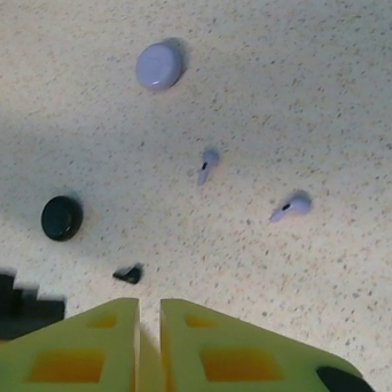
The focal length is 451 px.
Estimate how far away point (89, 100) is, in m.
0.512
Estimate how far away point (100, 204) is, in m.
0.471
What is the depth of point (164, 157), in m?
0.442
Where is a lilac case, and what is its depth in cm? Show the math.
Pixel: (159, 65)
Edge pixels: (141, 84), (175, 50)
Size in pixels = √((175 - 141)² + (84 - 50)²) = 48 px
True size ≈ 4.7 cm
Distance = focal length × true size / size in pixels = 451 × 4.7 / 48 = 44.2 cm
